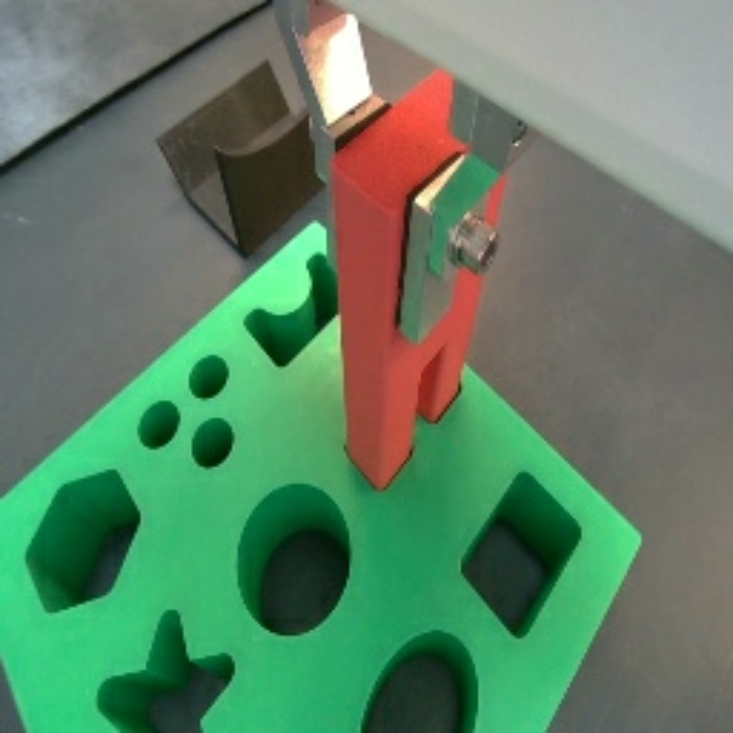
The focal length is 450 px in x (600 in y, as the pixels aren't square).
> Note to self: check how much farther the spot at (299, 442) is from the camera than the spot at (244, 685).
Approximately 4.6 centimeters
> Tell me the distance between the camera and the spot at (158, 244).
Approximately 35.8 centimeters
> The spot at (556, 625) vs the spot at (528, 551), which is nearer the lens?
The spot at (556, 625)
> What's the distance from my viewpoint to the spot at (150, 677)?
Approximately 19.5 centimeters
